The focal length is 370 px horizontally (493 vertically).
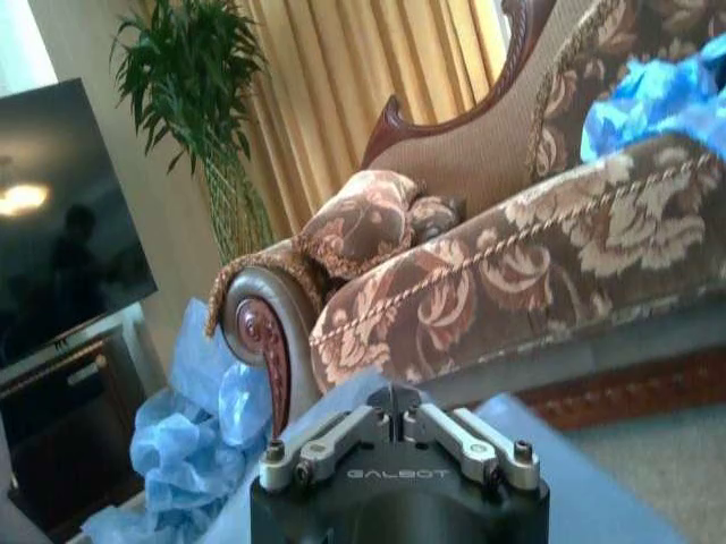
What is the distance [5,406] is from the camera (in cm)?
167.8

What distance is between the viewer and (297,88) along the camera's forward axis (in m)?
2.55

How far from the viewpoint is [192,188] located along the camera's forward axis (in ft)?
8.57

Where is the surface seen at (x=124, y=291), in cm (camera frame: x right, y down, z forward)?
(-134.4, 5.6, 202.2)

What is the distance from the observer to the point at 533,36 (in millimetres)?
1488

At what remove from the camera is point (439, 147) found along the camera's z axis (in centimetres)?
160.8

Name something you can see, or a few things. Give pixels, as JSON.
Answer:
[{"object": "film", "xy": [590, 482]}]

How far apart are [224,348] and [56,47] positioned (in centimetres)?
171.3

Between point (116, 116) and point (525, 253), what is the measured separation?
2455mm

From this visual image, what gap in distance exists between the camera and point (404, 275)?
860 millimetres

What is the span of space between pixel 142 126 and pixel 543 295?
208.8cm

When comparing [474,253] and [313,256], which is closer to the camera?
[474,253]

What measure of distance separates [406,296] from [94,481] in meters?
1.94

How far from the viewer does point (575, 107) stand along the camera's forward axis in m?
1.15

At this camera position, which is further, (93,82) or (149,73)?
(93,82)

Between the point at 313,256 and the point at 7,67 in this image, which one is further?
the point at 7,67

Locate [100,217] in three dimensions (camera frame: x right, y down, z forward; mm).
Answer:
(-1451, -250, 1985)

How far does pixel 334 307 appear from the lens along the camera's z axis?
0.96 m
